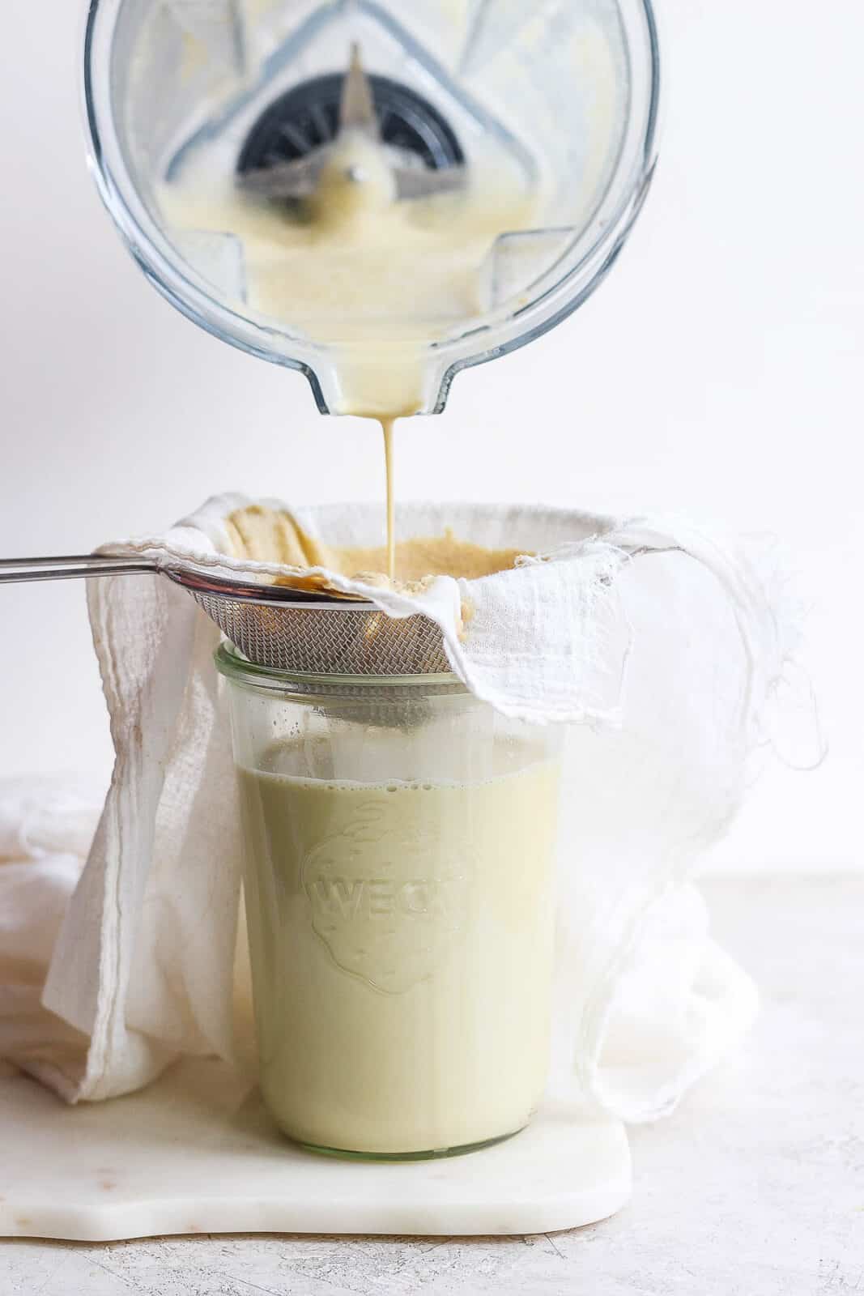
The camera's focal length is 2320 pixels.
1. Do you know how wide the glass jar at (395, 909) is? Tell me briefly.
About 9.5 cm.
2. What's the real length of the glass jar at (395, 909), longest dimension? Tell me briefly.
About 14.8 cm.
